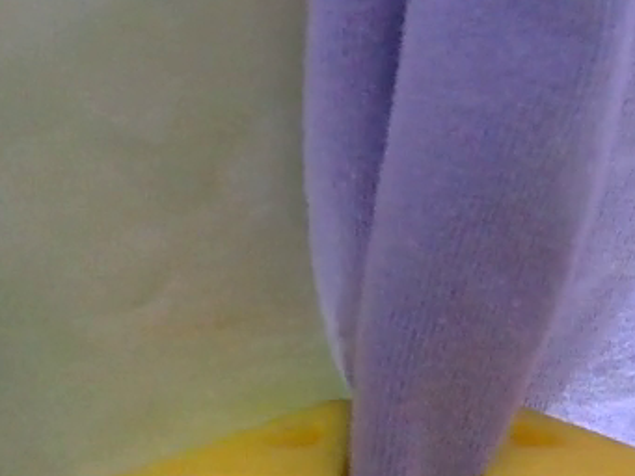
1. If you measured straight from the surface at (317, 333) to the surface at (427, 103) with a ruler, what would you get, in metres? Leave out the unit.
0.032
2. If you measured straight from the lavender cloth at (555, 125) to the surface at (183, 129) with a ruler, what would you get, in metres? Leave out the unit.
0.038
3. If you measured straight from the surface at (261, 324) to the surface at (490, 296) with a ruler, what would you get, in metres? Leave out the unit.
0.026
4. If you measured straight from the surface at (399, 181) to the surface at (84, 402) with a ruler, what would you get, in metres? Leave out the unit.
0.041
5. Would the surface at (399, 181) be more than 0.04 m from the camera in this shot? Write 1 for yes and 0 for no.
1
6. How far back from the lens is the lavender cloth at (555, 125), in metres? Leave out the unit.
0.075
